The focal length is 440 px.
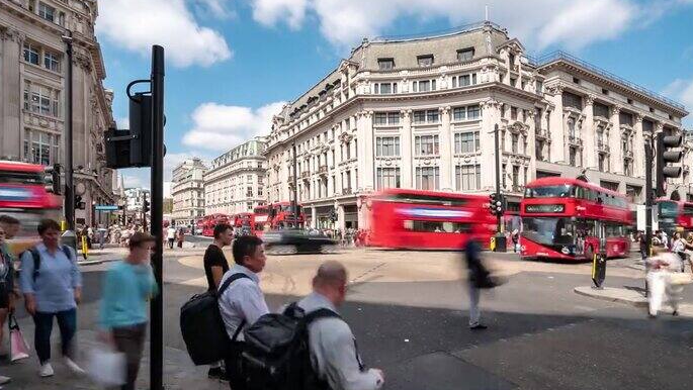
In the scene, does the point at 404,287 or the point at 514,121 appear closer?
the point at 404,287

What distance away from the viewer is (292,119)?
231ft

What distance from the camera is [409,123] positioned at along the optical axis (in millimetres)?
48023

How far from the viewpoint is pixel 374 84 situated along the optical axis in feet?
161

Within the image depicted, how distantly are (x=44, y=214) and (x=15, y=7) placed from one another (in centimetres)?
2417

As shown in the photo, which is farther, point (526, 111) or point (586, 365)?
point (526, 111)

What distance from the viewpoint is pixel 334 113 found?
53382 mm

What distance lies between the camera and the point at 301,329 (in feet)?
6.96

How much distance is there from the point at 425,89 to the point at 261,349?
4834 cm

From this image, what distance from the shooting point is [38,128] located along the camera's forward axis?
3418cm

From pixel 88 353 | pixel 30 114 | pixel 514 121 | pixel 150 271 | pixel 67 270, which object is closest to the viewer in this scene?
pixel 150 271

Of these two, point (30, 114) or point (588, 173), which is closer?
point (30, 114)

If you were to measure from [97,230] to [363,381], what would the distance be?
37.5 meters

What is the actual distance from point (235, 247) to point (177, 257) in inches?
837

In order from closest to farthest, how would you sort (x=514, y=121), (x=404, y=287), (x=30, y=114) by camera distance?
(x=404, y=287)
(x=30, y=114)
(x=514, y=121)

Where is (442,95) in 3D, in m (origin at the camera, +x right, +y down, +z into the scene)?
(10.21, -10.58, 46.43)

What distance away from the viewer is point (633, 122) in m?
60.2

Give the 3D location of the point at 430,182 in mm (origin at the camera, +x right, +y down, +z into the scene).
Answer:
(9102, -1380, 47457)

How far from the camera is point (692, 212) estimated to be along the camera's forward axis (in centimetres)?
3235

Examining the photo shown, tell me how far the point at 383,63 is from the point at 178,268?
3957 centimetres

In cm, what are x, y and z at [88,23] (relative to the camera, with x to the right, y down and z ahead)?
(-2333, -1553, 4029)

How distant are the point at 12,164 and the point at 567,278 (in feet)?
65.2

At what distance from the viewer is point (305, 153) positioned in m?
63.2
